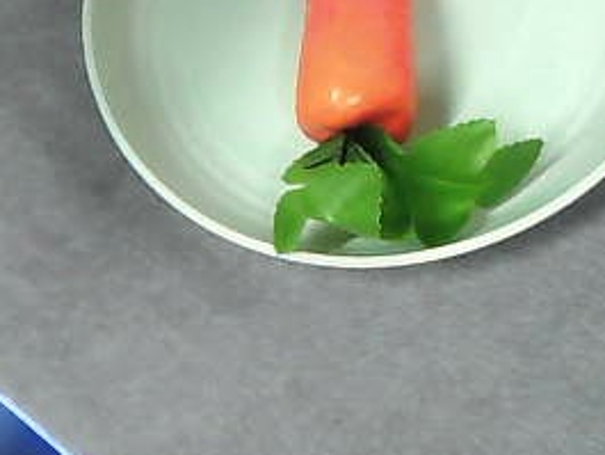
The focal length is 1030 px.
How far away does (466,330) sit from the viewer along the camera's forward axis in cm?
33.2

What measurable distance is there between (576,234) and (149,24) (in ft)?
0.555

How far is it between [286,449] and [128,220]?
9.9 cm

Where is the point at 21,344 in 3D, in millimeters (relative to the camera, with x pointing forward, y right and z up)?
(349, -97, -40)

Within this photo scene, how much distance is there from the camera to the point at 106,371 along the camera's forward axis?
34.2 centimetres

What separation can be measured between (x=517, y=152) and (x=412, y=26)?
5.8cm

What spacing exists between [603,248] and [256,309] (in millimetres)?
110

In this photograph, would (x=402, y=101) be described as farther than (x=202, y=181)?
No

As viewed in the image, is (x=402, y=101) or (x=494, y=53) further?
(x=494, y=53)

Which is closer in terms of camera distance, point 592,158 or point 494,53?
point 592,158

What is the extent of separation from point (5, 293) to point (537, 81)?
194mm

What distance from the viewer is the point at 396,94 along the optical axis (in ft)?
1.074

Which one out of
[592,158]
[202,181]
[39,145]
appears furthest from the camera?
[39,145]

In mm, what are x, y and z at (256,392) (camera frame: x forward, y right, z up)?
(333, -15, -54)

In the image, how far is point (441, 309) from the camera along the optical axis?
33.5cm

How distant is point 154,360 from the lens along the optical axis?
0.341 m

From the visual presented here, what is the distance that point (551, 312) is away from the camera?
330 mm

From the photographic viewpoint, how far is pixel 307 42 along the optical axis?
0.343 m

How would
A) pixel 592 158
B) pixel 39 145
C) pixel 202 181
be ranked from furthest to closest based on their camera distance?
1. pixel 39 145
2. pixel 202 181
3. pixel 592 158

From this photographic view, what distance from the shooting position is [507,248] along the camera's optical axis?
34.0 cm

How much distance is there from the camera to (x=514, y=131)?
0.350 meters

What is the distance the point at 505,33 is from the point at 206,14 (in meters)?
0.105

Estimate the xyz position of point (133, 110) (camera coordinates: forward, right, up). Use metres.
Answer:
(0.365, -0.060, 0.041)
